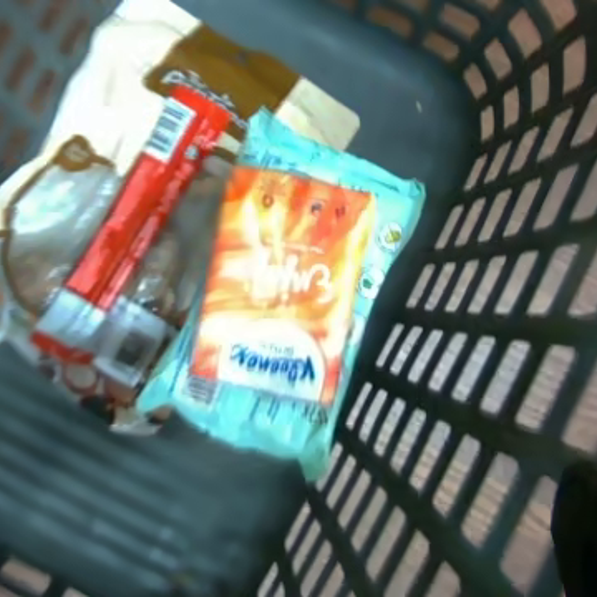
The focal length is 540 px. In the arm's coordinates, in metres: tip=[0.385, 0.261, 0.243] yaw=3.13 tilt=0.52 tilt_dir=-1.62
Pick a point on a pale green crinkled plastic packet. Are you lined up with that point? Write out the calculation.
Pale green crinkled plastic packet: pixel (261, 422)
Spot straight below the gripper: (250, 406)
Gap right in the picture ≈ 0.004 m
Gap up in the picture ≈ -0.007 m
Picture right, in the arm's axes = (cos(yaw), sin(yaw)) = (cos(3.13), sin(3.13)) = (-1.000, 0.012)
Picture up, in the arm's axes = (-sin(yaw), cos(yaw)) = (-0.012, -1.000)
Move = gap right * picture right + gap up * picture up = 0.004 * (-1.000, 0.012) + (-0.007) * (-0.012, -1.000) = (-0.004, 0.007) m
Target = tip + move = (0.385, 0.261) + (-0.004, 0.007) = (0.381, 0.268) m
Distance to move = sqrt((-0.004)^2 + 0.007^2) = 0.008 m
Lined up (within 0.02 m)? 0.008 < 0.02, so yes
